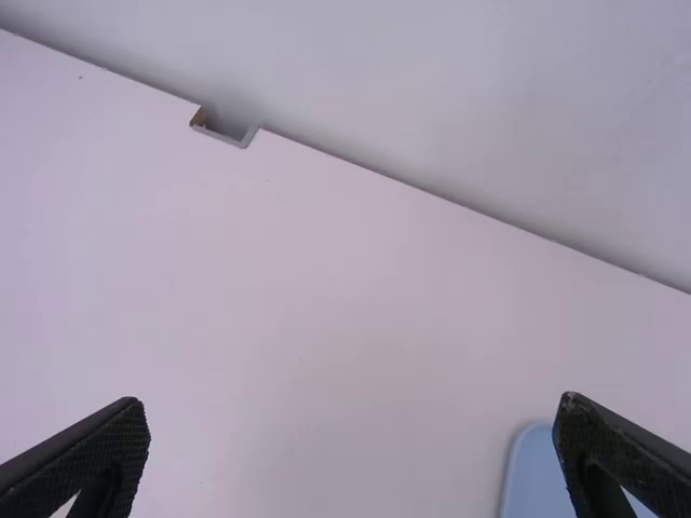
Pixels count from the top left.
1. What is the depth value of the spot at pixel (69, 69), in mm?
roughly 434 millimetres
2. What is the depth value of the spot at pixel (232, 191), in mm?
roughly 404 millimetres
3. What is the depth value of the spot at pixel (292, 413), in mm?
roughly 332 millimetres
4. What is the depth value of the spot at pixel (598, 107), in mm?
roughly 317 millimetres
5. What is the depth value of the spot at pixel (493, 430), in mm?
roughly 350 millimetres
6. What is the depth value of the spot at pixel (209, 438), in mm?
roughly 317 millimetres
